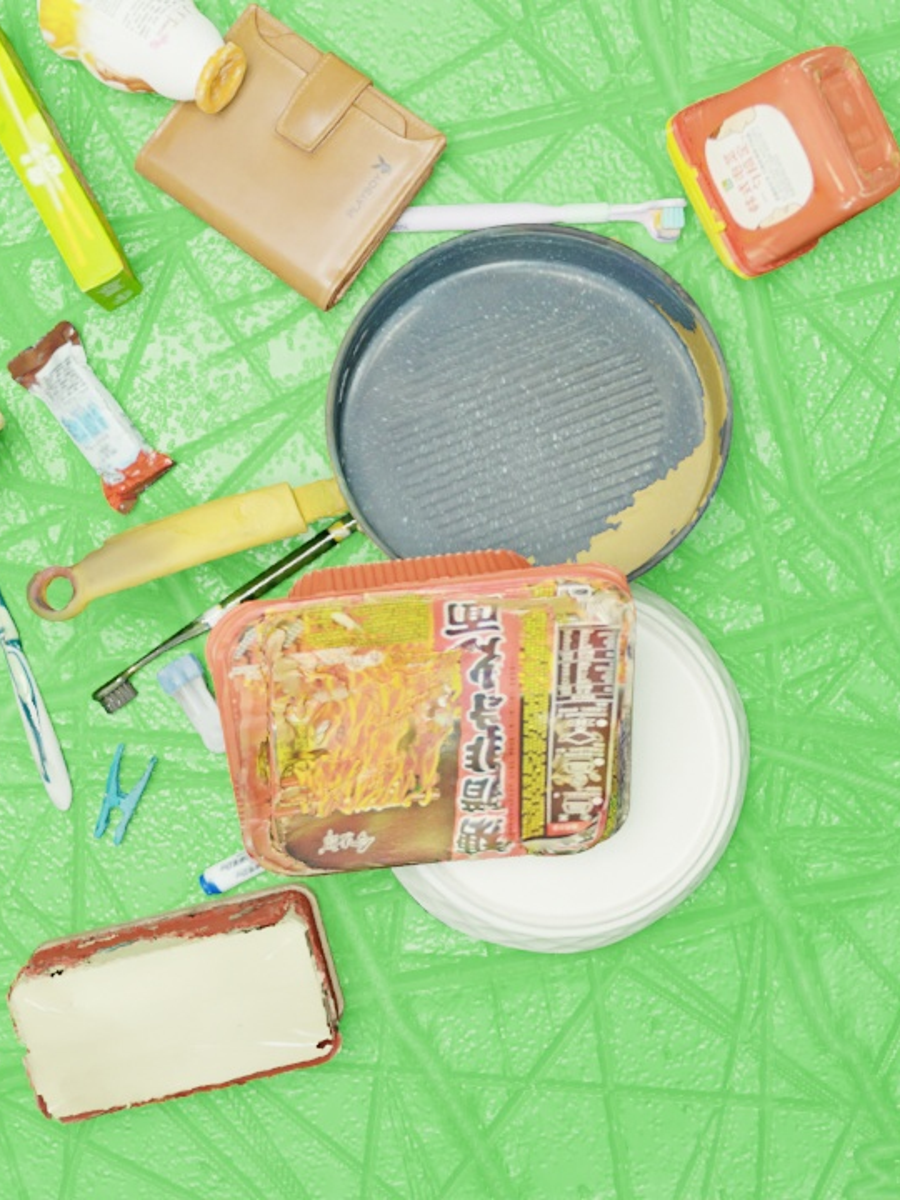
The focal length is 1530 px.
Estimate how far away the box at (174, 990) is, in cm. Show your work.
Edge pixels: (21, 1043), (334, 964)
True span: about 17.3 cm
Apparent span = sqrt((334 - 21)^2 + (1043 - 964)^2) = 323 px
Distance = focal length * true span / apparent span = 1530 * 17.3 / 323 = 81.9 cm
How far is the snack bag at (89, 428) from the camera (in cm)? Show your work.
Edge pixels: (36, 342), (145, 487)
True span: about 9.7 cm
Apparent span = sqrt((145 - 36)^2 + (487 - 342)^2) = 181 px
Distance = focal length * true span / apparent span = 1530 * 9.7 / 181 = 82.0 cm
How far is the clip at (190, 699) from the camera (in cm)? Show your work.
Edge pixels: (161, 668), (224, 752)
True span: about 5.7 cm
Apparent span = sqrt((224 - 161)^2 + (752 - 668)^2) = 105 px
Distance = focal length * true span / apparent span = 1530 * 5.7 / 105 = 83.1 cm
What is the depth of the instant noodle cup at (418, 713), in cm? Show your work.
Edge pixels: (220, 713), (630, 713)
True span: about 19.0 cm
Apparent span = 630 - 220 = 410 px
Distance = focal length * true span / apparent span = 1530 * 19.0 / 410 = 70.9 cm
